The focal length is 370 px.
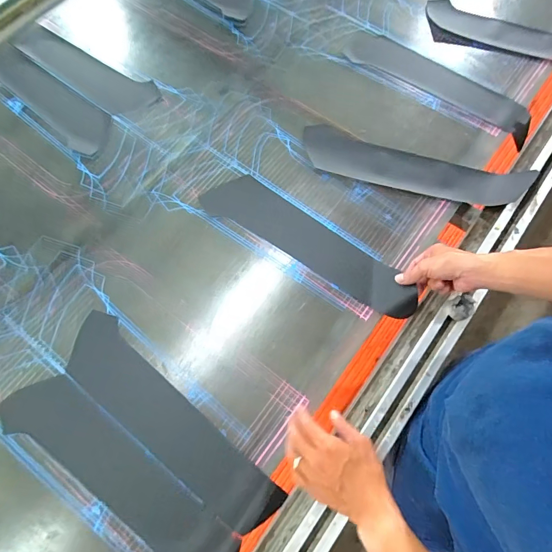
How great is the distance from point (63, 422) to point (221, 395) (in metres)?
0.25

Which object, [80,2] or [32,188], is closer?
[32,188]

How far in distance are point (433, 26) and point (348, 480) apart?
0.97 metres

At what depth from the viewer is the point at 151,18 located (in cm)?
97.7

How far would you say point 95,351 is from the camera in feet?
2.20

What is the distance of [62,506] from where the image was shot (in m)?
0.59

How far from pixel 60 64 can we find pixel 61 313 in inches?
25.03

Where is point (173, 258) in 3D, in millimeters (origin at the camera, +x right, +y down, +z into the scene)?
(-194, -32, 727)

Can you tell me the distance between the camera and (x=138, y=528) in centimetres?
56.6

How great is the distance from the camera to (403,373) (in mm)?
595

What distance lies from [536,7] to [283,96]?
2.057 feet

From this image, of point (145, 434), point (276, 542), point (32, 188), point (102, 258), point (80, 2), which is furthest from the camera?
point (80, 2)

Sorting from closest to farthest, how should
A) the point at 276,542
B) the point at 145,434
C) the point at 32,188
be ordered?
the point at 276,542, the point at 145,434, the point at 32,188

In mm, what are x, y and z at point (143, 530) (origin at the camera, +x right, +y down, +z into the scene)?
(-196, 379, 565)

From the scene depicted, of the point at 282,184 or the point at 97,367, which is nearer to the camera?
the point at 97,367

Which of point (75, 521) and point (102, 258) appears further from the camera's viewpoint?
point (102, 258)

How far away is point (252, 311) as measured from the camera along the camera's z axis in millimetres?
676

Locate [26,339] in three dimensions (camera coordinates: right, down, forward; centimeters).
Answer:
(-43.7, 11.2, 68.4)

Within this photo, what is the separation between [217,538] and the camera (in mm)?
561

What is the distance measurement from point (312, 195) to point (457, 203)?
286 millimetres

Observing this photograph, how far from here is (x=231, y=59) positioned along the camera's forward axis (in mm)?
916

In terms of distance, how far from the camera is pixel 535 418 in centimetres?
27.2

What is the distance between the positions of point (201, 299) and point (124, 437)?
0.843 ft
